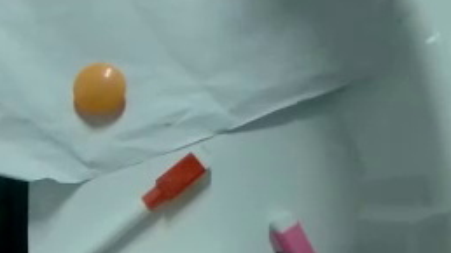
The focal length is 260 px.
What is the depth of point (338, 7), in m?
0.169
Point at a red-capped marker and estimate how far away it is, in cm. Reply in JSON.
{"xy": [172, 182], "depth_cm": 13.0}
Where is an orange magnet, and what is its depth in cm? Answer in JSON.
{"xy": [97, 93], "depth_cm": 13.8}
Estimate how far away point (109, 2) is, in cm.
15.4
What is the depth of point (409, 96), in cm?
17.2
